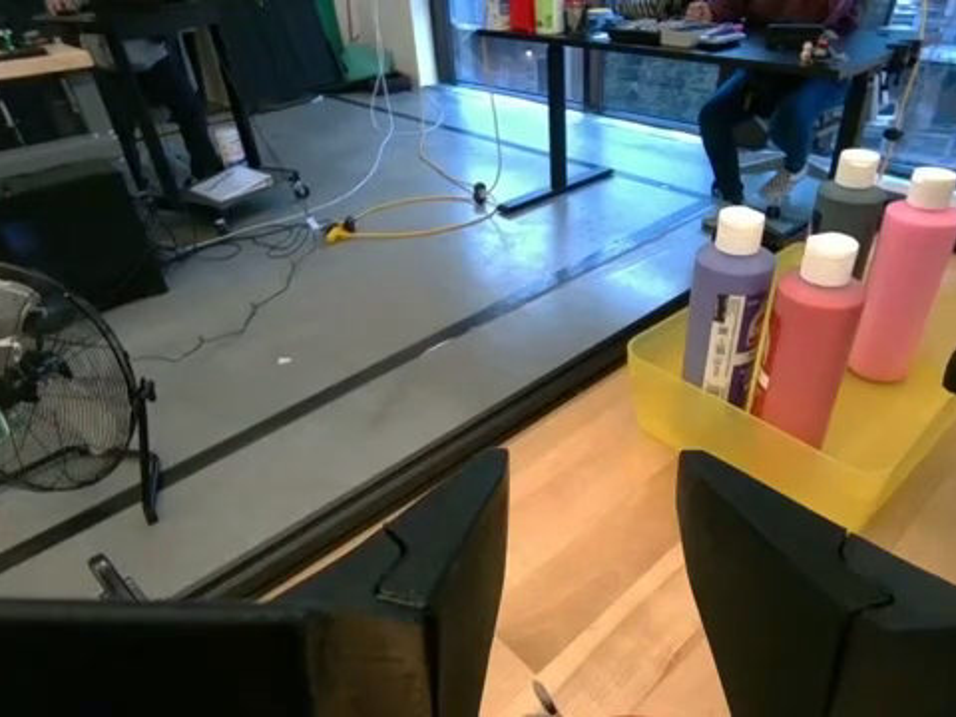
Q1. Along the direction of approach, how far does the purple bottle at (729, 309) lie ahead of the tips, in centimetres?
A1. 29.3

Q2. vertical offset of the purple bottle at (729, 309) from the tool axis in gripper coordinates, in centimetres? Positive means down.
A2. +4.9

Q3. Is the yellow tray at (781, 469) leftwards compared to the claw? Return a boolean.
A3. false

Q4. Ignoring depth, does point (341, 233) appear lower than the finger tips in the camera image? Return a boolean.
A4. false

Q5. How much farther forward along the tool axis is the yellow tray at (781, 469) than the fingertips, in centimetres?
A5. 25.2

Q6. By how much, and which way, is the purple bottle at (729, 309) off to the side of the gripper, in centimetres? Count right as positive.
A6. +11.2

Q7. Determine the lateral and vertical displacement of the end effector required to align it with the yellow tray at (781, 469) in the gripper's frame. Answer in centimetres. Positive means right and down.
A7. +14.2, +13.9

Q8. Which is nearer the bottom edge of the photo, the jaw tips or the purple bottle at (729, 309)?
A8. the jaw tips

